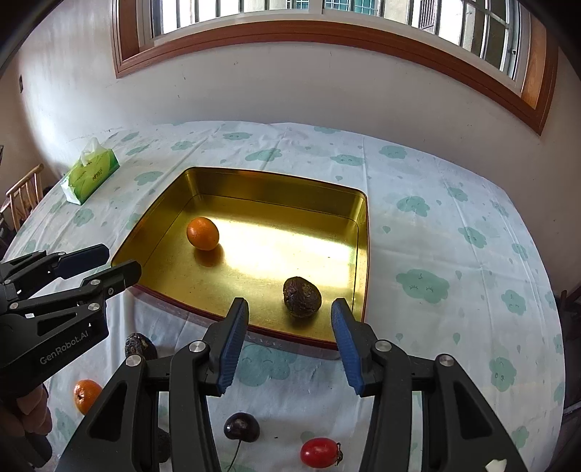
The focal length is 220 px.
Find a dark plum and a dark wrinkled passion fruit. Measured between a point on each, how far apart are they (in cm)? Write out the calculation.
Dark plum: pixel (241, 427), depth: about 12.1 cm
Dark wrinkled passion fruit: pixel (302, 297), depth: about 18.4 cm
Difference in the image plane: about 10.0 cm
Depth difference = 18.4 - 12.1 = 6.3 cm
Distance = sqrt(difference in the image plane^2 + depth difference^2) = sqrt(10.0^2 + 6.3^2) = 11.8 cm
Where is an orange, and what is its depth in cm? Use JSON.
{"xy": [203, 233], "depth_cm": 22.2}
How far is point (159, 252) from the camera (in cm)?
24.0
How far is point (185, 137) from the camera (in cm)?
45.2
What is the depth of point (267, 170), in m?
0.350
